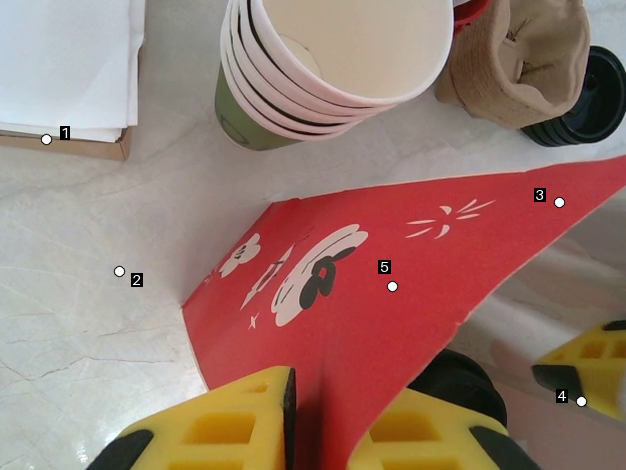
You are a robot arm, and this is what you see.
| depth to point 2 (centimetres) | 27.6 |
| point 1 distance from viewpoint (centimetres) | 21.6 |
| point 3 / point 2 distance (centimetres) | 27.5 |
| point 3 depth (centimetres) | 7.5 |
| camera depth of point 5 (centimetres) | 8.6 |
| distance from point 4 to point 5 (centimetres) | 15.7 |
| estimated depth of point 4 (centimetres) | 18.2 |
